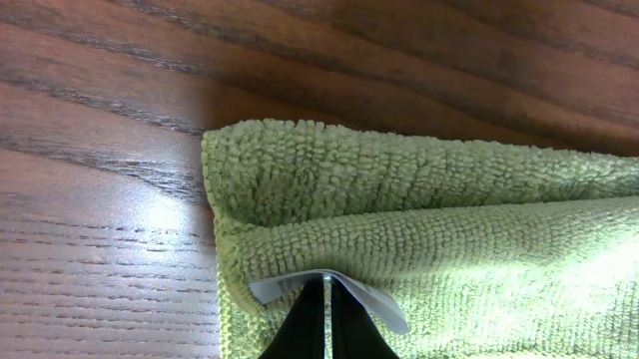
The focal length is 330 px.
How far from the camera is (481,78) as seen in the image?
90 millimetres

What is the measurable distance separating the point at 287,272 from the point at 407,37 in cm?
6.8

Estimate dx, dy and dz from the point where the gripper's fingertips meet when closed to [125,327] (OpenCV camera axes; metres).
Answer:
(-0.060, 0.012, 0.004)

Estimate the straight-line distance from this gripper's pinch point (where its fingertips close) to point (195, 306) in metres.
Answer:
0.039

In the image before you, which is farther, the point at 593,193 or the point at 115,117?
the point at 593,193

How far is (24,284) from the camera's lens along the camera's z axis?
90mm

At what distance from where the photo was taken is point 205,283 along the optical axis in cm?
9.8

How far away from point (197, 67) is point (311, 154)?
0.114 feet

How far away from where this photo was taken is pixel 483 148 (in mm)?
92

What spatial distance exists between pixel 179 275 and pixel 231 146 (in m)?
0.046

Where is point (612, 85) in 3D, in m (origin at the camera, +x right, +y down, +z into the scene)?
(0.088, -0.029, 0.097)

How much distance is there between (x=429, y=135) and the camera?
0.093 metres

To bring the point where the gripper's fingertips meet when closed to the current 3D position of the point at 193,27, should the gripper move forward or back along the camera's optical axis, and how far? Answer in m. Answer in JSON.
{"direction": "back", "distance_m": 0.020}

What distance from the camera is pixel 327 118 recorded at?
87 mm

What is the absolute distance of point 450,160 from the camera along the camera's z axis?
0.291ft

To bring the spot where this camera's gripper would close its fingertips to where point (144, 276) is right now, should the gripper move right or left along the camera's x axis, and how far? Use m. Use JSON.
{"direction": "left", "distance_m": 0.051}

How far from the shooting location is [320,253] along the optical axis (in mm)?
81

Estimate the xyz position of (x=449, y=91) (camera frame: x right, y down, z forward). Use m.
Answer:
(0.035, -0.025, 0.090)

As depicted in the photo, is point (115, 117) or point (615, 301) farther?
point (615, 301)

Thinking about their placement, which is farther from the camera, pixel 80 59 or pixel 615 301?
pixel 615 301

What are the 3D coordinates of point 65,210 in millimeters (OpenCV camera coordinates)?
(-68, 8, 85)

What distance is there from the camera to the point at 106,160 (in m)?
0.082

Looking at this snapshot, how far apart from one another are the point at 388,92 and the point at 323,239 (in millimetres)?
43

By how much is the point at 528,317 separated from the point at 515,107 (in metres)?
0.070

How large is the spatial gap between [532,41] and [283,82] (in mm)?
70
